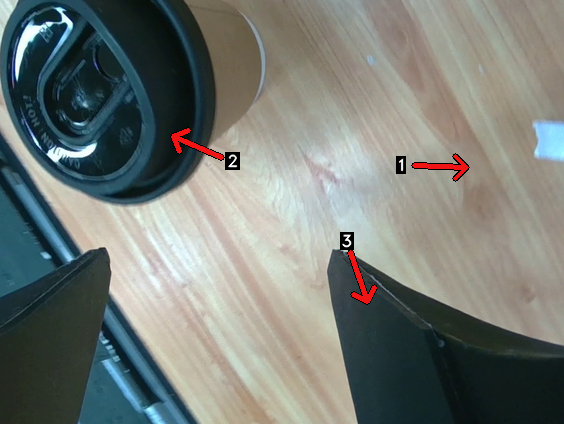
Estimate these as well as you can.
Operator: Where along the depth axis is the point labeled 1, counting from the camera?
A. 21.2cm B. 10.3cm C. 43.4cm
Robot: A
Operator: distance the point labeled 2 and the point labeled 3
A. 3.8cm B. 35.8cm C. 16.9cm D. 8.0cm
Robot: D
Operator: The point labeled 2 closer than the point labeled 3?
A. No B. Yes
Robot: A
